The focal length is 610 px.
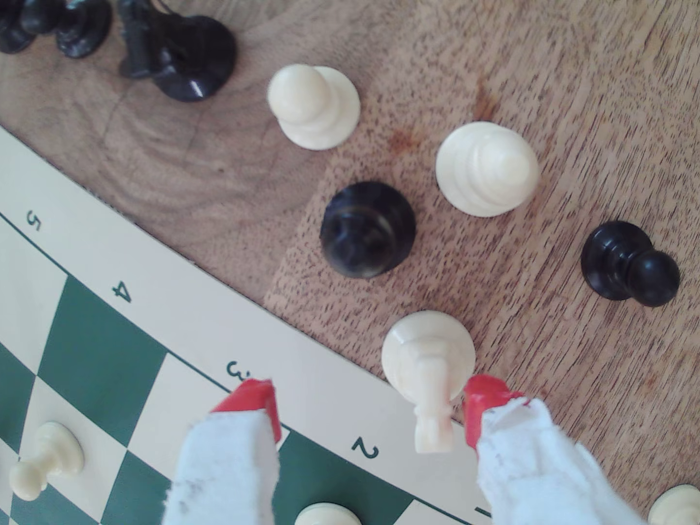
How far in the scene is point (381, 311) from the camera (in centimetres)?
14.0

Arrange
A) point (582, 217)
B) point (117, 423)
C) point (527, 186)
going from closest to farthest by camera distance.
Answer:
point (527, 186)
point (582, 217)
point (117, 423)

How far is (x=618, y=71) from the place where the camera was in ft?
0.411

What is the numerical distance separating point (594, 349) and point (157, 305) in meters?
0.110

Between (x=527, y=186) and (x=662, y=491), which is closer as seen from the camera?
(x=527, y=186)

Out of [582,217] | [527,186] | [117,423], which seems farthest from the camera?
[117,423]

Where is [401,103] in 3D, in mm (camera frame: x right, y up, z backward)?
(11, 36, -132)

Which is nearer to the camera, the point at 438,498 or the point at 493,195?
the point at 493,195

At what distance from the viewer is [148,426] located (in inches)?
5.96

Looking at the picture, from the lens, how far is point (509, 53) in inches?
5.02

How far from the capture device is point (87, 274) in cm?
14.6

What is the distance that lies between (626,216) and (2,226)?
0.566 ft

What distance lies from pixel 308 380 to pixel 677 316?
9.5 cm

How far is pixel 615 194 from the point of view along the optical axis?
13.0cm

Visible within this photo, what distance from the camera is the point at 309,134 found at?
129 mm

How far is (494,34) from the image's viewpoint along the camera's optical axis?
0.127 metres

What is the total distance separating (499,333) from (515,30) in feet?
0.238

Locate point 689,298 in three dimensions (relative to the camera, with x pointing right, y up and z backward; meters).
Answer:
(0.086, -0.009, -0.132)

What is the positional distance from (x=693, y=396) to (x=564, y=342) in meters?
0.044

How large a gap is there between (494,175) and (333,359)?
0.067 metres

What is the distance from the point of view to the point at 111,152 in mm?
141

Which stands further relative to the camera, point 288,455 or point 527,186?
point 288,455

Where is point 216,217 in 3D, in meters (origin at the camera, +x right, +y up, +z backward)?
(-0.032, 0.011, -0.141)
